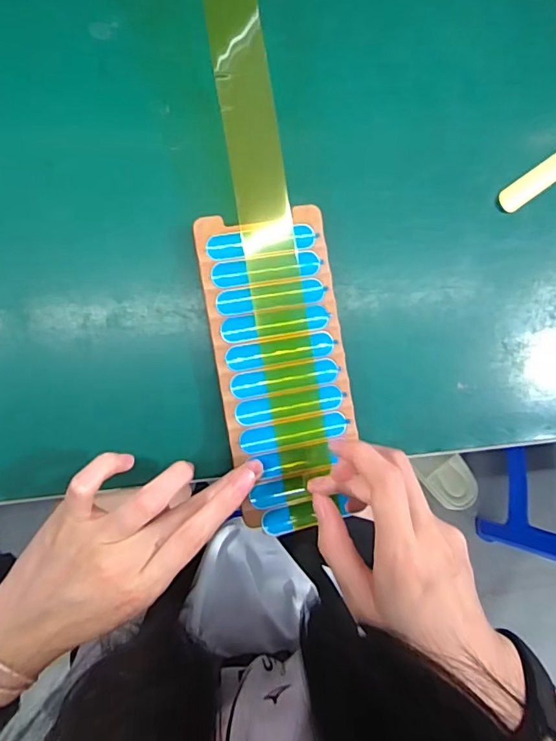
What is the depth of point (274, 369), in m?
0.278
